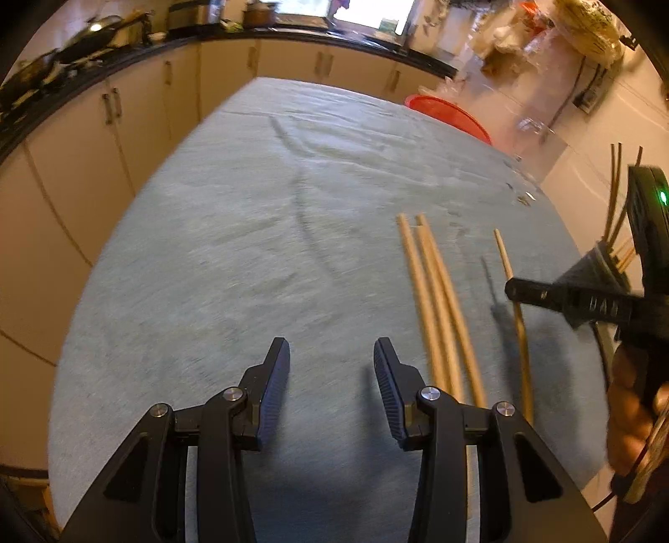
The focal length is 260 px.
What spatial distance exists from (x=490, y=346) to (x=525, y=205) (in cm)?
33.9

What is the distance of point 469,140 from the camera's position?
17.74 inches

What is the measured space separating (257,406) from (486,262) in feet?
0.802

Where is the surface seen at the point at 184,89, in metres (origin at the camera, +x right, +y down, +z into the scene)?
(-0.788, -1.008, 0.917)

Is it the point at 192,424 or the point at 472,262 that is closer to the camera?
the point at 192,424

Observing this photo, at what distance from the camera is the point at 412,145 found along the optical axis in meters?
0.334

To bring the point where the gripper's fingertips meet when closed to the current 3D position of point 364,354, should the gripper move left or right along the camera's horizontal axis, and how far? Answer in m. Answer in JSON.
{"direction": "right", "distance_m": 0.020}

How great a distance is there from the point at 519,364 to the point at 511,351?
0.014m

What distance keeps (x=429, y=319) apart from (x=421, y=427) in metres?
0.112

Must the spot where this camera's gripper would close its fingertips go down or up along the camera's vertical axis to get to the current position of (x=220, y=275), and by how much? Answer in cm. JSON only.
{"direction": "up", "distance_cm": 3.6}

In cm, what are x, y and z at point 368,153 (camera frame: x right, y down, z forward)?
(4.4, -15.0, 28.2)

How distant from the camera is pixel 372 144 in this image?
11.84 inches

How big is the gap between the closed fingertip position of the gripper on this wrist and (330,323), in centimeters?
2.6

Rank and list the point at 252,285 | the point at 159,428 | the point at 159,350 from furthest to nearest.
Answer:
the point at 252,285 > the point at 159,350 > the point at 159,428

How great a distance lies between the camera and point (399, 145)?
1.056 ft

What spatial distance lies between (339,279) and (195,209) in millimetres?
126

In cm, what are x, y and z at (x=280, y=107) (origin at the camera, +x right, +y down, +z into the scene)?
(-7.6, -25.2, 31.4)

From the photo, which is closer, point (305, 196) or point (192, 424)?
point (192, 424)

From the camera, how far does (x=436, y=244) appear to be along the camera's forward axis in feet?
0.723

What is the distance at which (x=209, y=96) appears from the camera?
44.03 inches

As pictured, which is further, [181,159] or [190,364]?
[181,159]

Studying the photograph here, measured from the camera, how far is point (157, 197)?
0.574 feet

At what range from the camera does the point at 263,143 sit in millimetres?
246

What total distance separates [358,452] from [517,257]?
0.278 metres

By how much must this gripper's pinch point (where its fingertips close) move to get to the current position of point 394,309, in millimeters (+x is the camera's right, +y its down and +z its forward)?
(43, -13, 41)

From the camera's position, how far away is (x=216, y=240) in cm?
16.7

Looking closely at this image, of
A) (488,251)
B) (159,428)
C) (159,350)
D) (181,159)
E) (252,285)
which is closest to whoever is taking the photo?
(159,428)
